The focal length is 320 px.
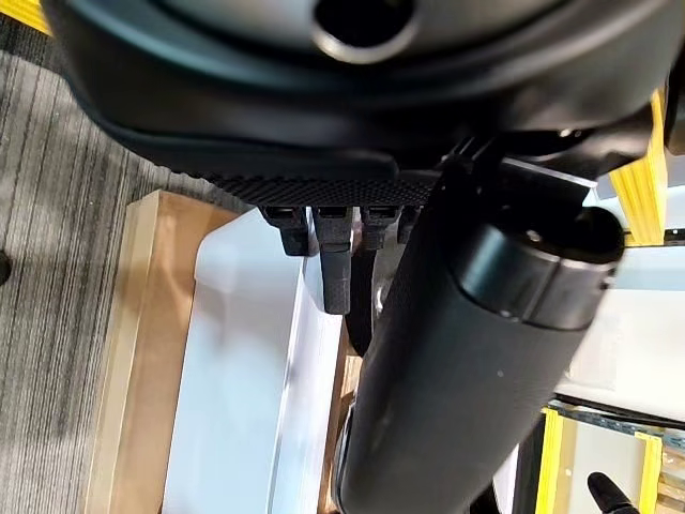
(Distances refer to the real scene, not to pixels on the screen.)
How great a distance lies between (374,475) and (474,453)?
0.025 meters

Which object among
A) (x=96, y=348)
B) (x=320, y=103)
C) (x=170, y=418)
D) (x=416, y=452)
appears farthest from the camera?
(x=96, y=348)

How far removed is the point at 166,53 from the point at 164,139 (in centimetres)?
1.5

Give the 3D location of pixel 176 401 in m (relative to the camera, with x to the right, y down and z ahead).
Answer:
(-0.244, 0.173, 0.429)

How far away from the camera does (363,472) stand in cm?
8.0

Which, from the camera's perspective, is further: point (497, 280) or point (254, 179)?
point (254, 179)

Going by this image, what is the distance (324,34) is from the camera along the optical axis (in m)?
0.043

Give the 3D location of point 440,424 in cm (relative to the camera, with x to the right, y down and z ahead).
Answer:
(1.6, 3.2, 6.6)

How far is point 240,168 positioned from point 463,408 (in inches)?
2.55

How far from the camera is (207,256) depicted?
413mm

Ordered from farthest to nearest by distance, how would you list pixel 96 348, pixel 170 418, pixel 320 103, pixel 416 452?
pixel 96 348
pixel 170 418
pixel 416 452
pixel 320 103

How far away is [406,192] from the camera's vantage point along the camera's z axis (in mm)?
83

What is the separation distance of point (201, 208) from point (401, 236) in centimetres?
38.5

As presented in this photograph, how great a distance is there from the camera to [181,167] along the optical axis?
65mm

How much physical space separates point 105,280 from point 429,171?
61.9 cm

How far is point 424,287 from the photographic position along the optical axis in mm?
61

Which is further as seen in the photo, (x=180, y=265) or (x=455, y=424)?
(x=180, y=265)

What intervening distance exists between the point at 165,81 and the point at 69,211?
603 mm

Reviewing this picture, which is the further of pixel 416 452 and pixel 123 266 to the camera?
pixel 123 266

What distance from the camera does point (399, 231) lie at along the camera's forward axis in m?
0.149

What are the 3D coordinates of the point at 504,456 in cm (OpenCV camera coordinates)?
(3.1, 4.0, 7.0)

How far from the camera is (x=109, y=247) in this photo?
0.520 m

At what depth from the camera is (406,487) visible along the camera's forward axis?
0.076 metres
